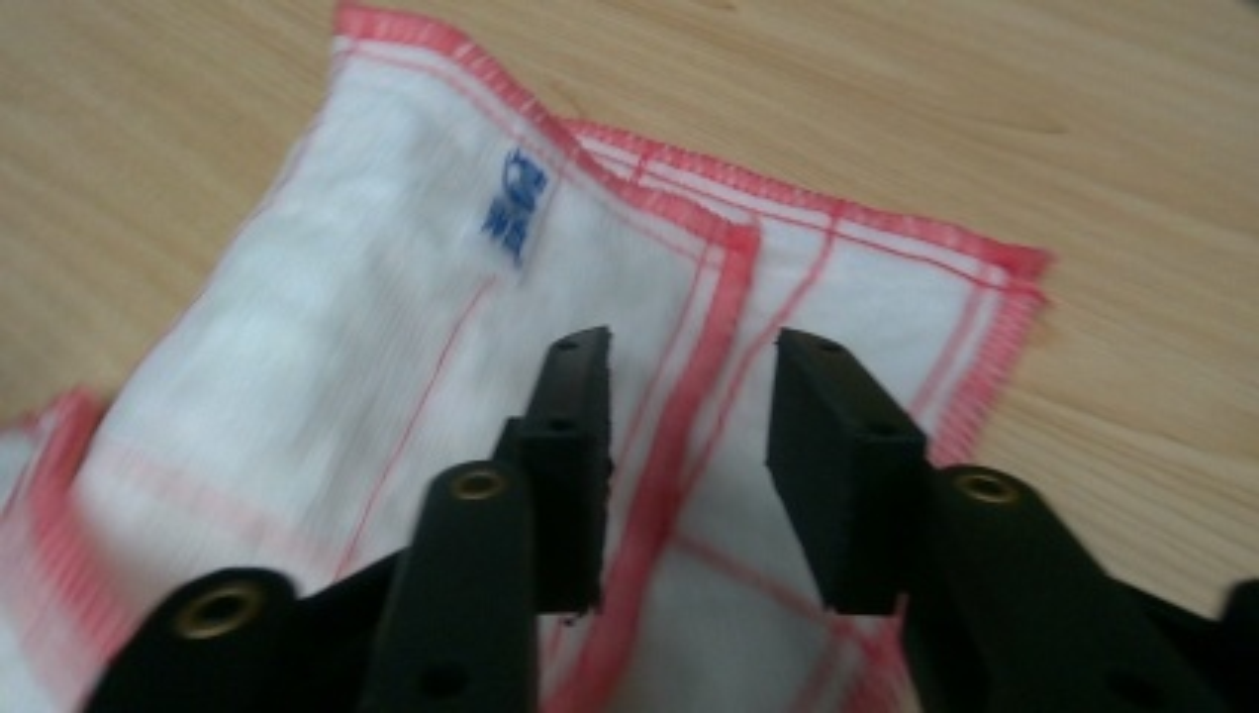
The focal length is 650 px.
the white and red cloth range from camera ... 13.6 cm
